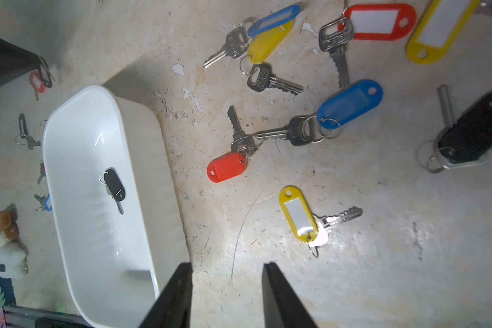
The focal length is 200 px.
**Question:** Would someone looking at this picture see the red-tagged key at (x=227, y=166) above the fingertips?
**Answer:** Yes.

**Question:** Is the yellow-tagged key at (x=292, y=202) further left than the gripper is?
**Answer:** No.

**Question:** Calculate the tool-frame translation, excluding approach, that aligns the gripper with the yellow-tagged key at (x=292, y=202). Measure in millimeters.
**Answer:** 66 millimeters to the right, 28 millimeters down.

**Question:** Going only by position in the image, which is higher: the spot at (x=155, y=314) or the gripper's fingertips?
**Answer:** The gripper's fingertips.

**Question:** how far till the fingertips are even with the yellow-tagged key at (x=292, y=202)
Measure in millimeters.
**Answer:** 89 millimeters.

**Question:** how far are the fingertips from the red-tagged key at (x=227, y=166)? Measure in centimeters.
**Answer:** 12.7 centimeters.

